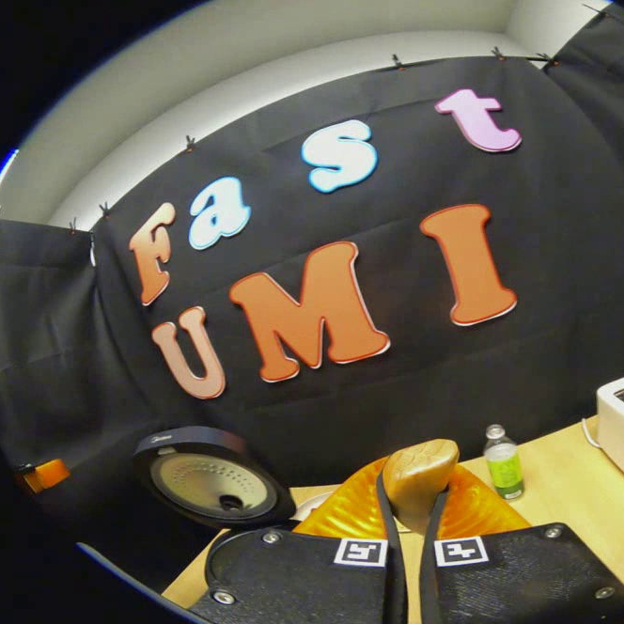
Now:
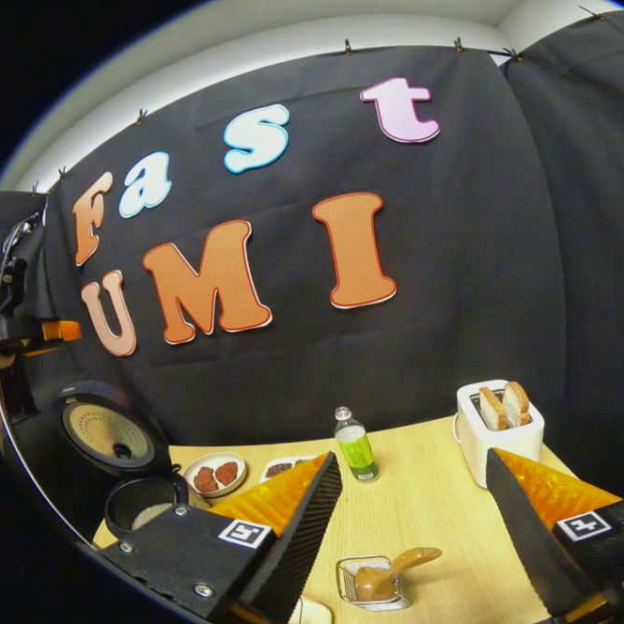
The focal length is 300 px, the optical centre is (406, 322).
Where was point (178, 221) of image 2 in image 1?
[265, 248]
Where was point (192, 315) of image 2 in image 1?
[294, 348]
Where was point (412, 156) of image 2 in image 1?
[503, 165]
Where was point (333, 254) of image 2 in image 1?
[448, 269]
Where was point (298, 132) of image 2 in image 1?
[384, 147]
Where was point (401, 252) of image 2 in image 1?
[515, 261]
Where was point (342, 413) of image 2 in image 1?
[494, 431]
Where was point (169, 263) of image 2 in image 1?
[263, 294]
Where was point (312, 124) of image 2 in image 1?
[396, 138]
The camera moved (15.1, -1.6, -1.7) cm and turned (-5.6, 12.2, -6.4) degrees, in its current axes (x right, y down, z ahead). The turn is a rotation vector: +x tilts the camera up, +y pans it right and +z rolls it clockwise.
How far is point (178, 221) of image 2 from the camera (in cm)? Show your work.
In image 1: (265, 248)
Lens distortion: too large to triangulate
Depth ≈ 59.3 cm
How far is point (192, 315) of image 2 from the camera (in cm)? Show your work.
In image 1: (294, 348)
Lens distortion: too large to triangulate
Depth ≈ 66.2 cm
